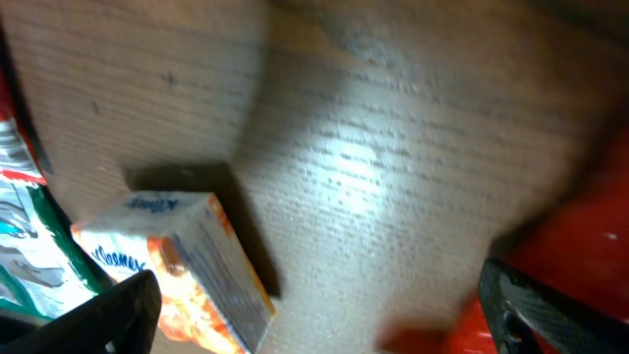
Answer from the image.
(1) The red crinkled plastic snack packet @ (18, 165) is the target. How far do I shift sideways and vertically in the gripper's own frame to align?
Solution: 12.1 cm left, 2.1 cm up
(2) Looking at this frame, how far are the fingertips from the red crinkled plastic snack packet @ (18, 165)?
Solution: 13.1 cm
